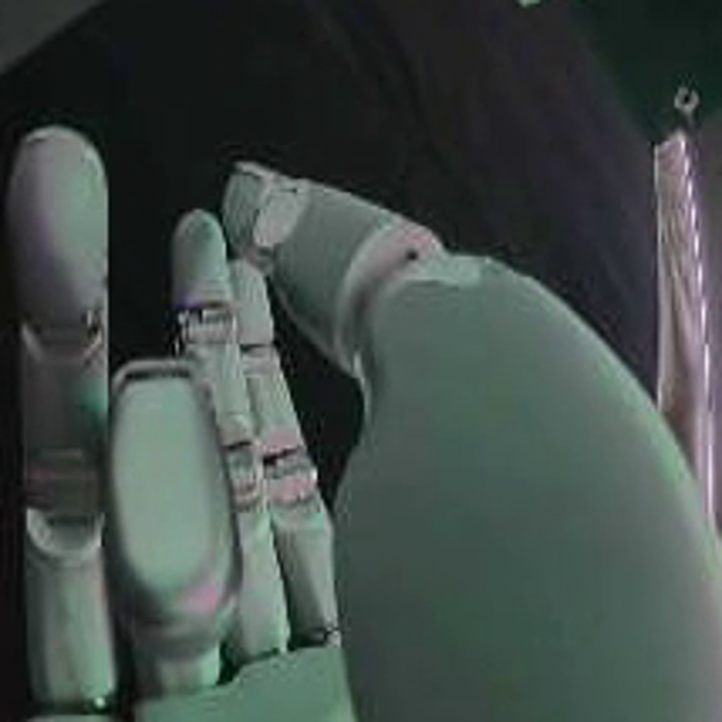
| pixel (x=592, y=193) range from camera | 1.664 metres |
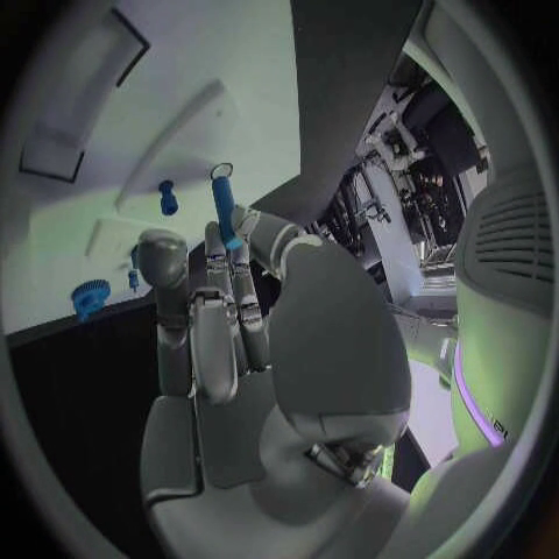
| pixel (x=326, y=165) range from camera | 0.236 metres |
